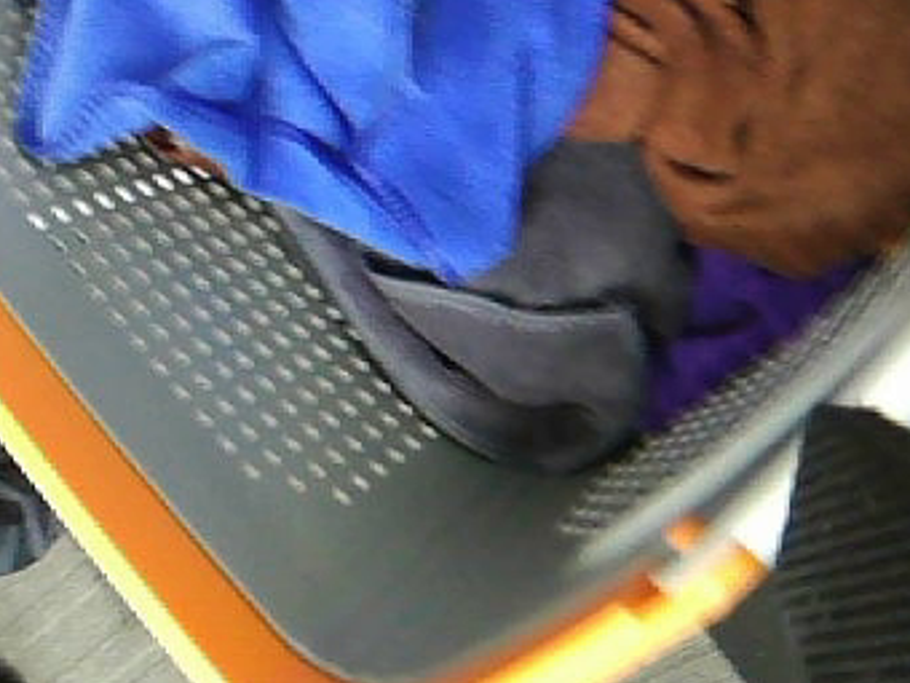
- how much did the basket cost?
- i can't tell the price of the basket from a photo.
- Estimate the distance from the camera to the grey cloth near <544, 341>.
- 39.3 centimetres.
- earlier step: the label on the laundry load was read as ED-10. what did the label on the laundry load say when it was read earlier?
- the label was read as ED-10.
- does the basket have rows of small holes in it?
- yes, it does
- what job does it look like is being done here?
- it looks like laundry is being put into or taken out of a basket.
